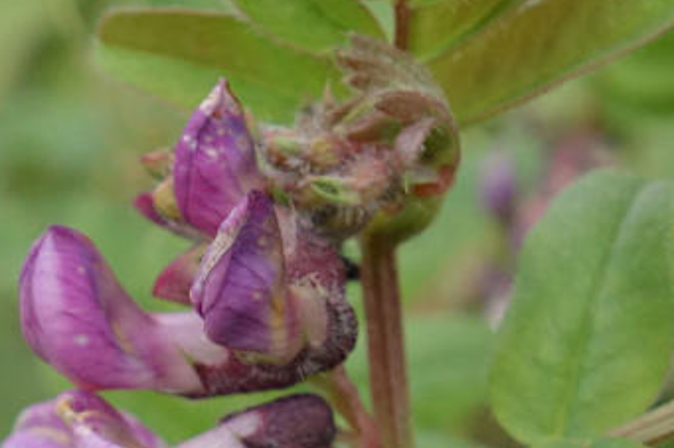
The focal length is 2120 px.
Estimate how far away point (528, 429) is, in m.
0.09
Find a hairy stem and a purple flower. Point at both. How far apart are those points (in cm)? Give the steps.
Hairy stem: at (388, 360), depth ~ 8.7 cm
Purple flower: at (163, 342), depth ~ 8.8 cm
Difference across the image ~ 0.9 cm
Depth difference = 8.8 - 8.7 = 0.1 cm
Total distance = sqrt(difference across the image**2 + depth difference**2) = sqrt(0.9**2 + 0.1**2) = 0.9 cm
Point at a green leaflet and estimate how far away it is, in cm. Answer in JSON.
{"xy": [206, 60], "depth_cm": 9.1}
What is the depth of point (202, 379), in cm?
8.8
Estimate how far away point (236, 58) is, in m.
0.09
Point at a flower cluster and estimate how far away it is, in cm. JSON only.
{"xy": [226, 314], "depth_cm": 8.1}
